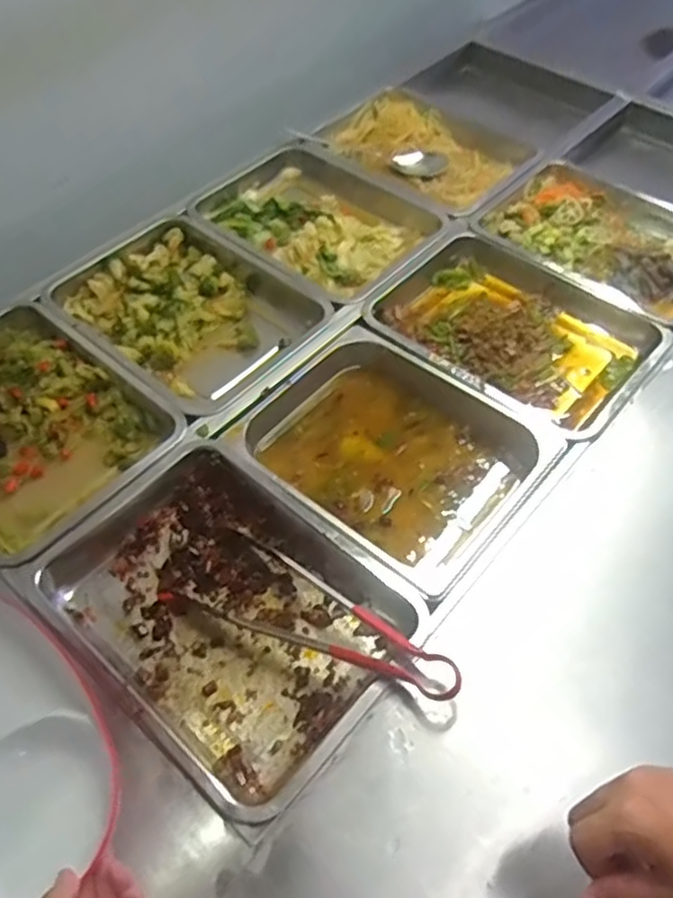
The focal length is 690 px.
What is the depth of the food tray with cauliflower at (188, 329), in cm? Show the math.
Edge pixels: (43, 296), (332, 311)
True size: about 40.9 cm
Apparent size = sqrt((332 - 43)^2 + (311 - 296)^2) = 289 px
Depth = focal length * true size / apparent size = 690 * 40.9 / 289 = 97.7 cm
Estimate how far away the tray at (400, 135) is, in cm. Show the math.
Edge pixels: (351, 114), (496, 185)
True size: about 28.2 cm
Apparent size = sqrt((496 - 351)^2 + (185 - 114)^2) = 161 px
Depth = focal length * true size / apparent size = 690 * 28.2 / 161 = 120.9 cm
